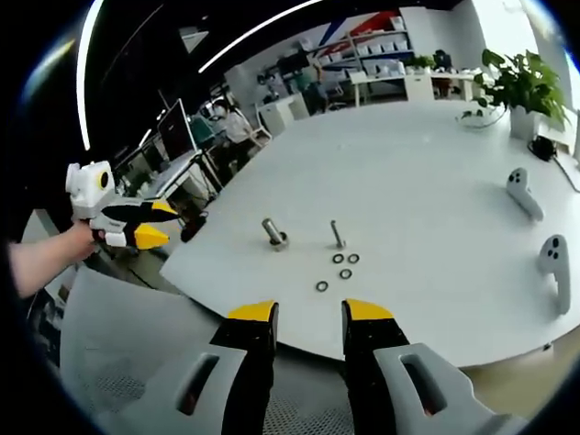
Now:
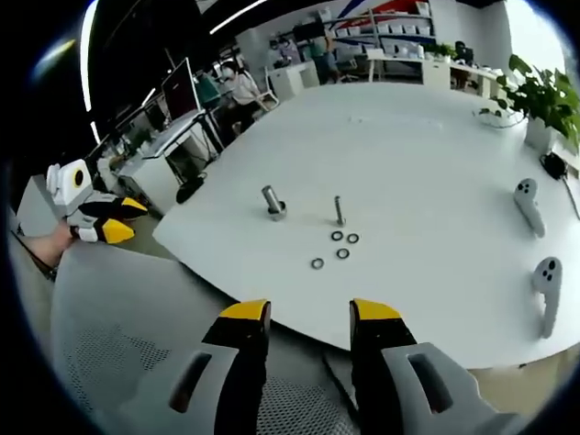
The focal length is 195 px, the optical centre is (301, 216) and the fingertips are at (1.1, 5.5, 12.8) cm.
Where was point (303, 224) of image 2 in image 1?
[304, 251]
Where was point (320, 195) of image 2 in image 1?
[318, 221]
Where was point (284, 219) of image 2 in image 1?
[286, 249]
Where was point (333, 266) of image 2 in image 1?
[337, 287]
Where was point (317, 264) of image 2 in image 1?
[322, 286]
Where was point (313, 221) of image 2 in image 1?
[313, 247]
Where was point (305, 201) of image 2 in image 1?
[304, 229]
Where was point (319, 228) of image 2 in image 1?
[320, 253]
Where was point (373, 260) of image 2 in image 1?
[375, 275]
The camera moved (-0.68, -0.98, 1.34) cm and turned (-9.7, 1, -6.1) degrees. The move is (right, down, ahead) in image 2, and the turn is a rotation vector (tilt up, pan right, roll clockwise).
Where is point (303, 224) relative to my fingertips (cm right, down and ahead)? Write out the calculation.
Match in image 1: (304, 251)
Lens distortion: small
With the camera's turn undone = (304, 251) rotated by (9.7, -1, 6.1) degrees = (299, 218)
Parallax in y = 218 − 224 = -6 px, too small to triangulate
Depth ≈ 33.1 cm
Right of the camera = (x − centre x) × depth / focal length = (303 − 301) × 33.1 / 195 = 0.3 cm
Down from the camera = (y − centre y) × depth / focal length = (224 − 216) × 33.1 / 195 = 1.4 cm
From the fingertips = (right, down, depth) − fingertips = (0.3, 1.4, 33.1) − (1.1, 5.5, 12.8) = (-0.8, -4.1, 20.3) cm
Would the fingertips close on that exact spot? no
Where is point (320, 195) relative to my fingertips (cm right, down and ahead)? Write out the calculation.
Match in image 1: (318, 221)
Lens distortion: small
With the camera's turn undone = (318, 221) rotated by (9.7, -1, 6.1) degrees = (316, 189)
Parallax in y = 189 − 195 = -6 px, too small to triangulate
Depth ≈ 36.6 cm
Right of the camera = (x − centre x) × depth / focal length = (320 − 301) × 36.6 / 195 = 3.6 cm
Down from the camera = (y − centre y) × depth / focal length = (195 − 216) × 36.6 / 195 = -3.9 cm
From the fingertips = (right, down, depth) − fingertips = (3.6, -3.9, 36.6) − (1.1, 5.5, 12.8) = (2.5, -9.4, 23.8) cm
Would the fingertips close on that exact spot? no
